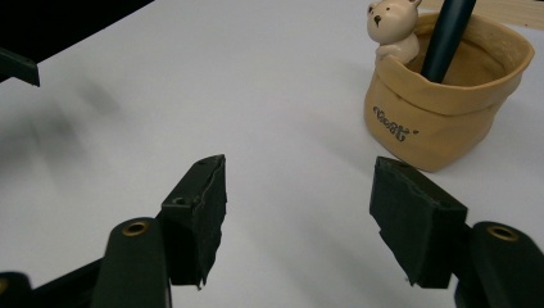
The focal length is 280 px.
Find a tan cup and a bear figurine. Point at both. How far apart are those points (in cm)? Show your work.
Tan cup: at (427, 118), depth ≈ 16.1 cm
Bear figurine: at (393, 16), depth ≈ 15.0 cm
Difference across the image ≈ 6.0 cm
Depth difference = 16.1 − 15.0 = 1.1 cm
Straight-line distance = √(difference across the image² + depth difference²) = √(6.0² + 1.1²) = 6.1 cm
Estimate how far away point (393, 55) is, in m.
0.162
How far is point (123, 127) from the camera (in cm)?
30.3
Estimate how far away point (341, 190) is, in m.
0.202
